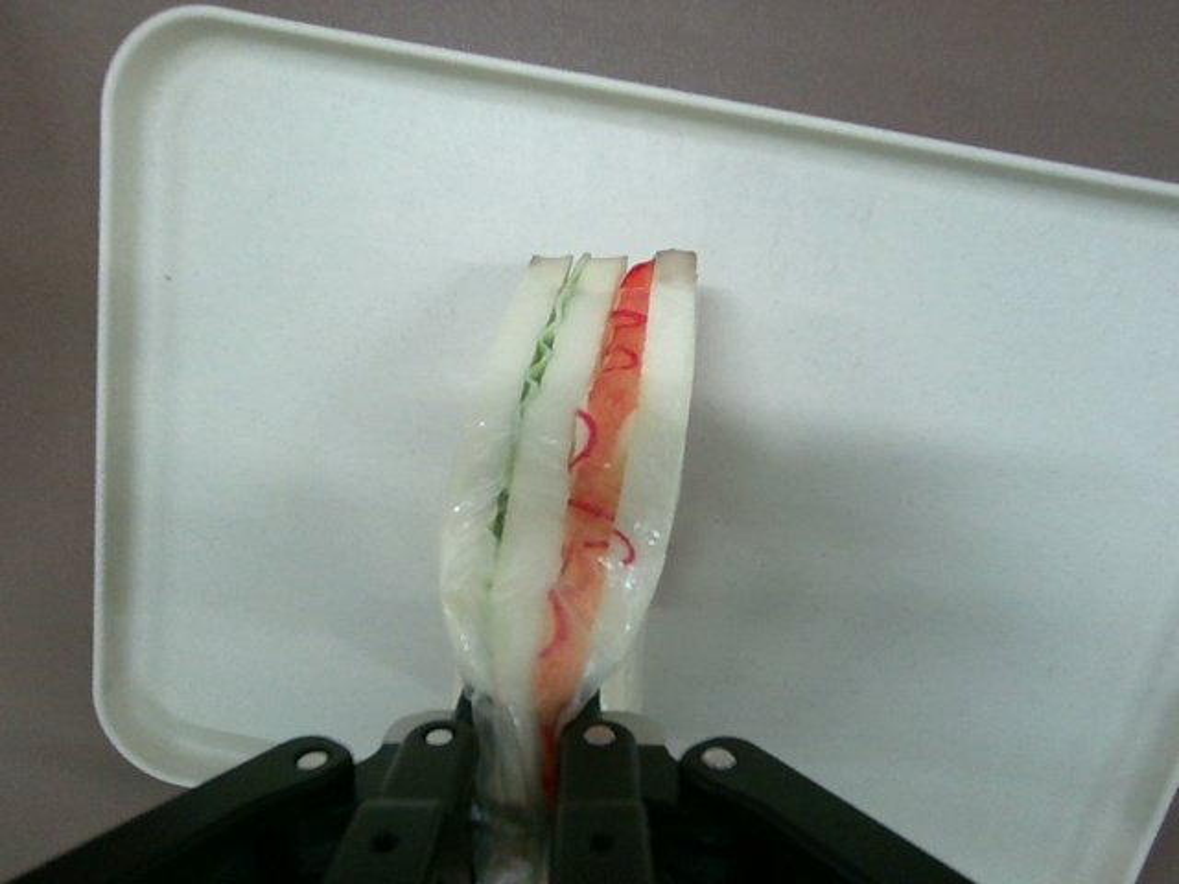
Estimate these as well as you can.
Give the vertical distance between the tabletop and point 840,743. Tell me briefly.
Its height is 0.0 cm.
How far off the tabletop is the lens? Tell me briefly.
The camera is at 23.2 cm.
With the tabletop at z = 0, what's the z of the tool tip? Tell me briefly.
The tips are 8.5 cm up.
